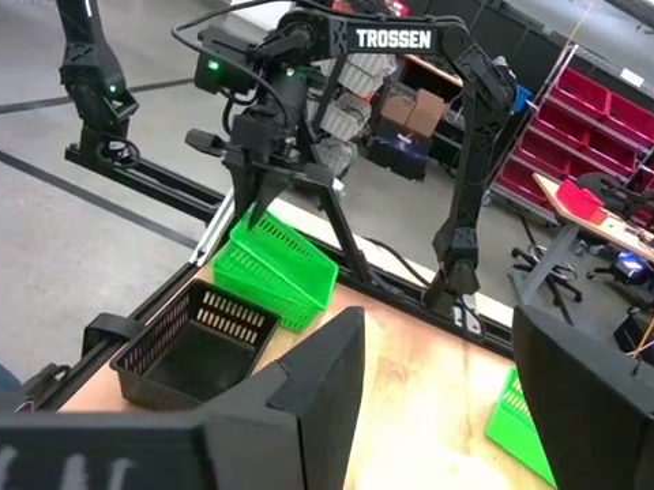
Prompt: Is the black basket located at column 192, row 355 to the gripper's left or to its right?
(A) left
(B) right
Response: A

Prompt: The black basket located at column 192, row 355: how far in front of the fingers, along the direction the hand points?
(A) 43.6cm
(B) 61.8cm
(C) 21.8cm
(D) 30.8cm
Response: D

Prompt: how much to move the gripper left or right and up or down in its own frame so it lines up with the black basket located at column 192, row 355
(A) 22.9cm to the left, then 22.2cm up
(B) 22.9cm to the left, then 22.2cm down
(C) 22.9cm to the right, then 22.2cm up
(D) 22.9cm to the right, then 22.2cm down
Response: B

